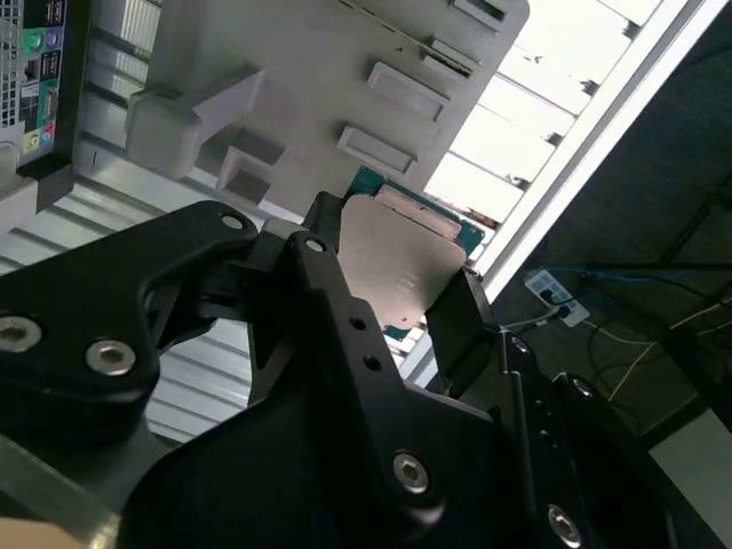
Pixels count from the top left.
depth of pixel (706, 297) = 1289 millimetres
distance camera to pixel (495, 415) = 97 millimetres
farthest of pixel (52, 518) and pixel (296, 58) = Pixel (296, 58)
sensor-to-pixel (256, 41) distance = 304 millimetres
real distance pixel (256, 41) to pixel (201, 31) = 38 millimetres
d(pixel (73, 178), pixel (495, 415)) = 385 millimetres
